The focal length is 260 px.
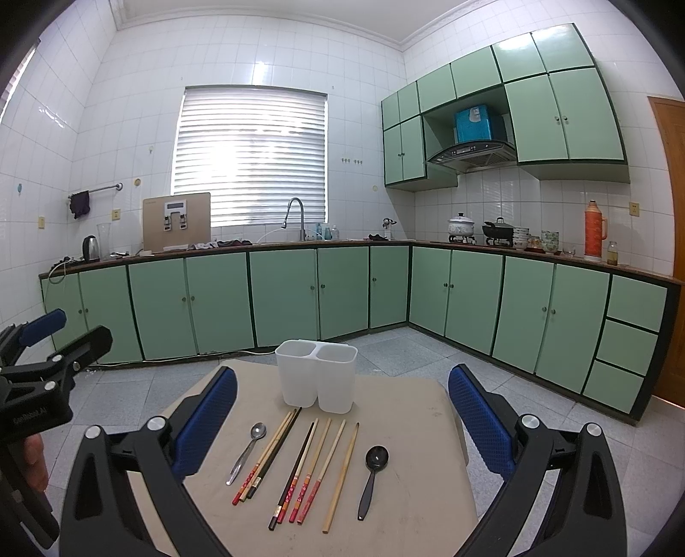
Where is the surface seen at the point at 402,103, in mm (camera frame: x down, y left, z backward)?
(-1910, -612, -2122)

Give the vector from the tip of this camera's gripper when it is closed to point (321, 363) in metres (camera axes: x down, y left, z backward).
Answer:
(0.088, 0.038, -0.316)

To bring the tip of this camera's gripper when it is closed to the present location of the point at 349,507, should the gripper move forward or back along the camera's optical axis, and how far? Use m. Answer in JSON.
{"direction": "forward", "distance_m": 0.127}

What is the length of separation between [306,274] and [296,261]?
121 millimetres

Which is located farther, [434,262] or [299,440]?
[434,262]

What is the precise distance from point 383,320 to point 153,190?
90.86 inches

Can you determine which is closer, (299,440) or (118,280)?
(299,440)

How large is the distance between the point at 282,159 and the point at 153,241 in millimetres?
1333

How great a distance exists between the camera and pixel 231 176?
197.0 cm

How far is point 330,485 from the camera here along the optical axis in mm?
297

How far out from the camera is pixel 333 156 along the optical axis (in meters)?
2.341

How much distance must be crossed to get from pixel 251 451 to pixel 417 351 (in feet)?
5.547

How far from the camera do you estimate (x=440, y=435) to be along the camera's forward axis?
38.8 cm

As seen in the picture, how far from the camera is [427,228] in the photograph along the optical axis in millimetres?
2765

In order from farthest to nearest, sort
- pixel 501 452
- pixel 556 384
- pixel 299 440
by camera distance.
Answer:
pixel 556 384 → pixel 299 440 → pixel 501 452

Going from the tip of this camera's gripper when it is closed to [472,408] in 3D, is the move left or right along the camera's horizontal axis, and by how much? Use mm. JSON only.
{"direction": "right", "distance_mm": 53}

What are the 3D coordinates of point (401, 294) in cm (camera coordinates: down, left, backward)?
(2.5, -52.8, -230.2)

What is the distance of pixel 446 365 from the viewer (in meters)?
1.627

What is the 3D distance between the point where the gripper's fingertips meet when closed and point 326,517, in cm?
27.3

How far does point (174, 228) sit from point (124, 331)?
2.693ft

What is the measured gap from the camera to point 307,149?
221.8 cm

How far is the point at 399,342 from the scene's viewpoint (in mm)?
2052

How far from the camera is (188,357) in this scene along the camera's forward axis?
1585 mm

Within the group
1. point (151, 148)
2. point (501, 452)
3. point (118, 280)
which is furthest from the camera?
point (151, 148)

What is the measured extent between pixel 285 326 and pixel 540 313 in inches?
66.53

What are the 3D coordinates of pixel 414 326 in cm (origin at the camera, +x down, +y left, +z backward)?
(32.2, -67.4, -237.7)
